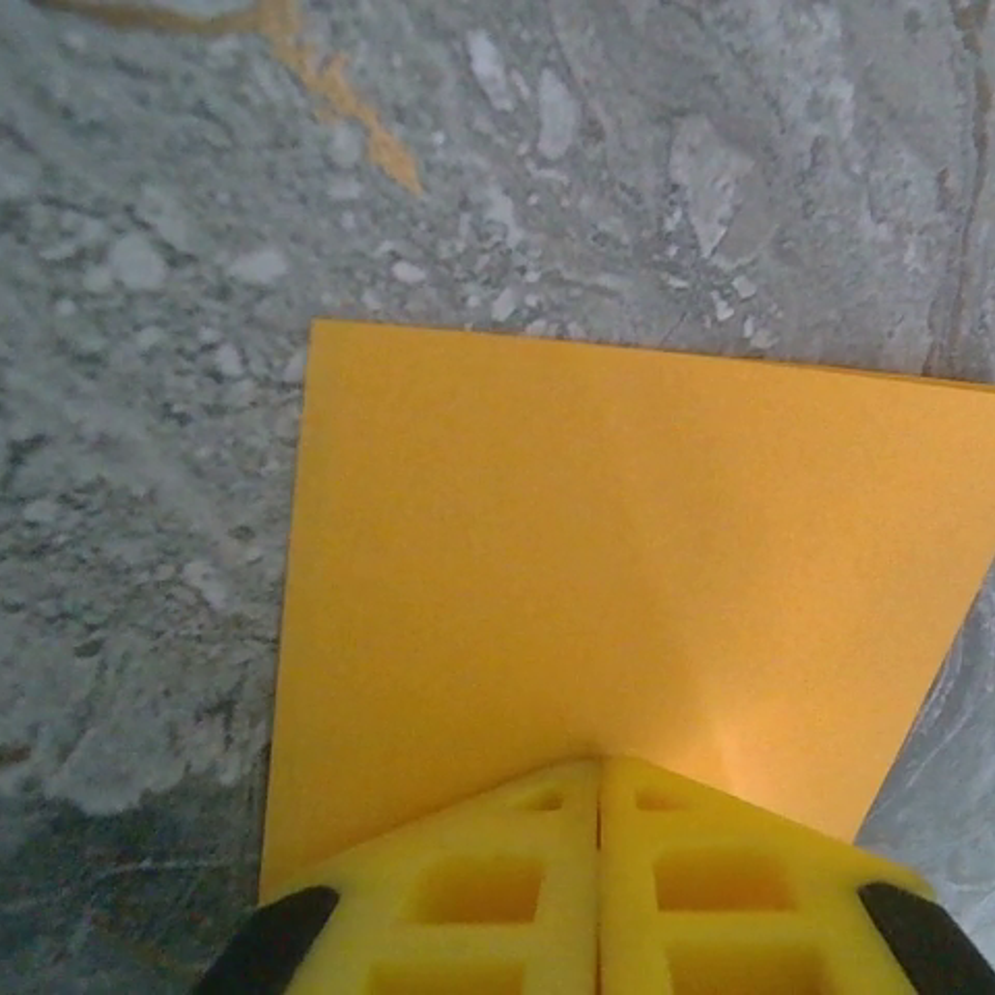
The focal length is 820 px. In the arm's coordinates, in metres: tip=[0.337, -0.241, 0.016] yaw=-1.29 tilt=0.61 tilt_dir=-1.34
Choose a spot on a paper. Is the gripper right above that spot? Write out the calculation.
Paper: at (703, 569)
Going straight down, the gripper lands at: (587, 797)
Gap right in the image ≈ 0.013 m
Gap up in the image ≈ 0.028 m
Image right, in the arm's axes = (cos(yaw), sin(yaw)) = (cos(-1.29), sin(-1.29)) = (0.277, -0.961)
Image up, in the arm's axes = (-sin(yaw), cos(yaw)) = (0.961, 0.277)
Move = gap right * image right + gap up * image up = 0.013 * (0.277, -0.961) + 0.028 * (0.961, 0.277) = (0.031, -0.005) m
Target = tip + move = (0.337, -0.241) + (0.031, -0.005) = (0.368, -0.246) m
Length of the move = sqrt(0.031^2 + (-0.005)^2) = 0.031 m
Lined up (within 0.02 m)? 0.031 >= 0.02, so no
